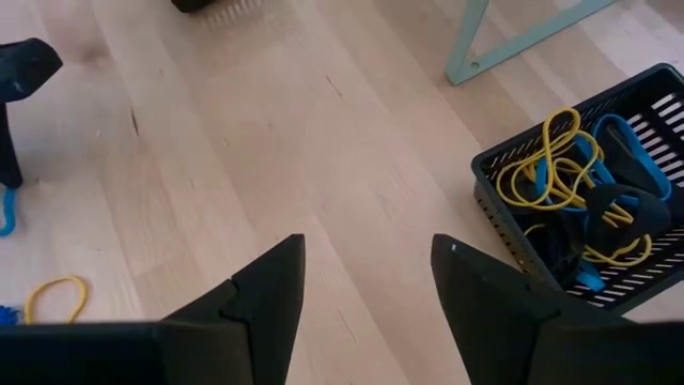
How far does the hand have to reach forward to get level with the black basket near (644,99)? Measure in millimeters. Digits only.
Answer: 155
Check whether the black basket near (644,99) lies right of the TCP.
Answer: yes
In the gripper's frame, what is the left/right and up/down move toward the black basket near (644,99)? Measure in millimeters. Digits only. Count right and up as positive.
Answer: (204, 30)
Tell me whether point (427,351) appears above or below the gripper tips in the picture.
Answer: below
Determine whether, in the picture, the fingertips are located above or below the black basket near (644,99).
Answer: below
